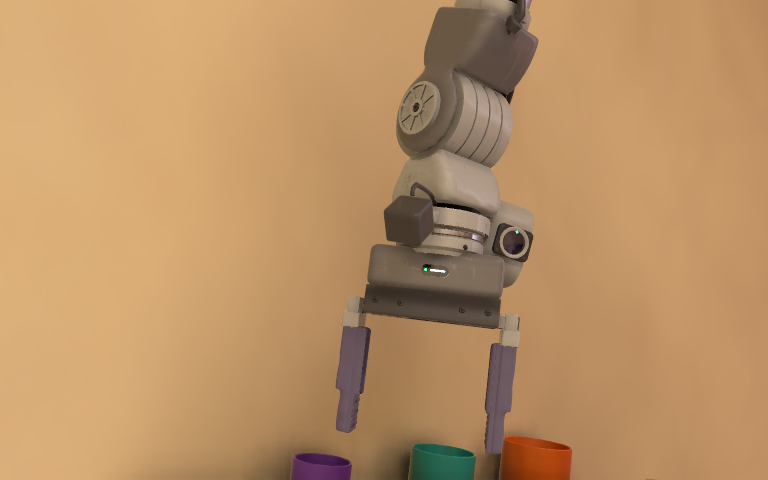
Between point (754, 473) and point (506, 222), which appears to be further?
point (754, 473)

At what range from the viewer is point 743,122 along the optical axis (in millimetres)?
1326

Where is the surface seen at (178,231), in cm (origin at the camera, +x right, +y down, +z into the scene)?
(-19.1, -0.8, 61.8)

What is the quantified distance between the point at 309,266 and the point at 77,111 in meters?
0.266

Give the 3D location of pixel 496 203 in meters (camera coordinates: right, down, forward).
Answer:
(0.082, -0.027, 0.486)

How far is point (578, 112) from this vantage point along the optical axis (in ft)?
3.270

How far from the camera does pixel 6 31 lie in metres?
0.537

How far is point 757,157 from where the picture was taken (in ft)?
4.457

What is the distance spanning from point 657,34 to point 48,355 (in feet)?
3.454

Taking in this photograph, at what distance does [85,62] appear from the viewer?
573mm

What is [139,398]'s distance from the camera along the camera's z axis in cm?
59.1

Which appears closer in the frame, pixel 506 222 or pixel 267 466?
pixel 506 222

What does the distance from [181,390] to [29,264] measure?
17.3cm

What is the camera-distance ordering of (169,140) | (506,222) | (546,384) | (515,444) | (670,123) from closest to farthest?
(506,222) → (169,140) → (515,444) → (546,384) → (670,123)

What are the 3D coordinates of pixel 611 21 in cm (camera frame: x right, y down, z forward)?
(36.2, -34.8, 105.8)

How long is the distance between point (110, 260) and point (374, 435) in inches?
13.65

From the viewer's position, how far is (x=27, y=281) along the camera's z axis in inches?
21.25

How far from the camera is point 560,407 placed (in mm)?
947

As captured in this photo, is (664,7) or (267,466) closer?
(267,466)

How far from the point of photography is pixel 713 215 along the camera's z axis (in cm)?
123.8

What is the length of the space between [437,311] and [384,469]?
362 mm

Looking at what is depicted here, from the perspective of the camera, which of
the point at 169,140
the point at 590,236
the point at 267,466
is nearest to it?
the point at 169,140

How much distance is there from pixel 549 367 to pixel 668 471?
367 mm
